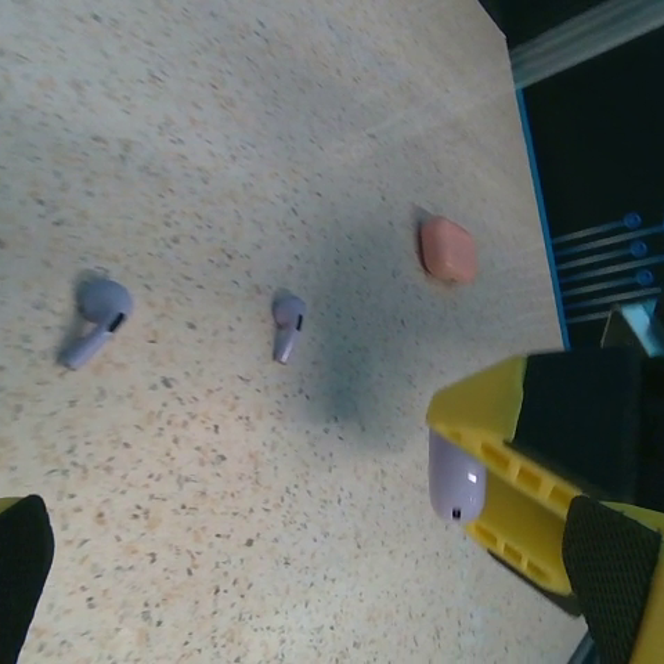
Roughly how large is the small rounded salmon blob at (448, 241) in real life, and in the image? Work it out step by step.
True span ≈ 4.3 cm
Endpoints: (448, 219), (448, 280)
Span in the image = 280 - 219 = 61 px
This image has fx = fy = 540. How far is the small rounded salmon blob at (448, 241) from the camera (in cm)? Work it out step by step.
Depth = focal length * true span / span in the image = 540 * 4.3 / 61 = 38.1 cm
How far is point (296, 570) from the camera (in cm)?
23.4
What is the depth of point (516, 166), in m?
0.632
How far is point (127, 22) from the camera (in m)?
0.218
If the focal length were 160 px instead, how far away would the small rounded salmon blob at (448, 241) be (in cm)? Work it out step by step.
Depth = focal length * true span / span in the image = 160 * 4.3 / 61 = 11.3 cm
